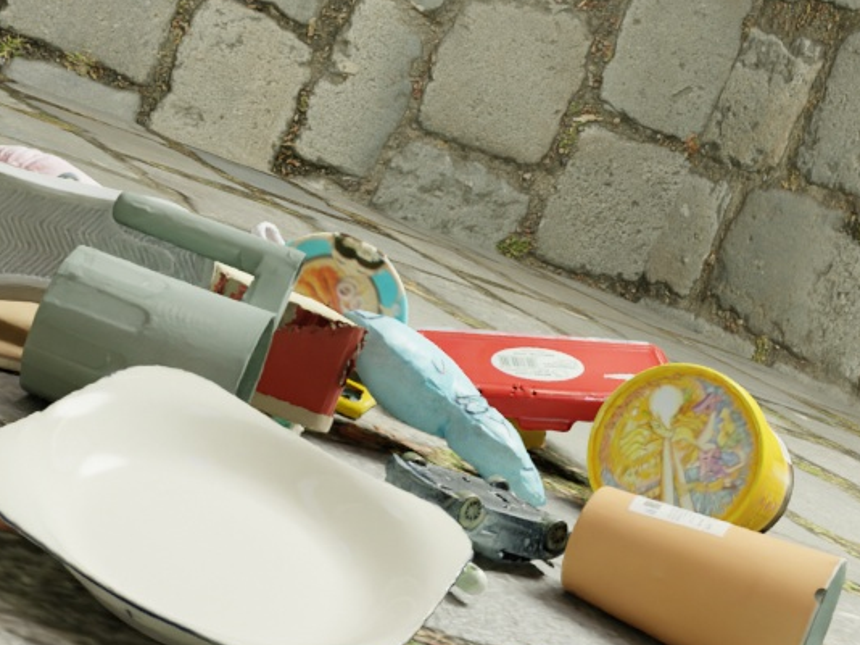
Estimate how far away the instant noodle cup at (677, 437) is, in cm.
99.3
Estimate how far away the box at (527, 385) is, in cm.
110.2
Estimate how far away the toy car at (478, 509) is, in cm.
76.1
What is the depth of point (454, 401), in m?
0.894
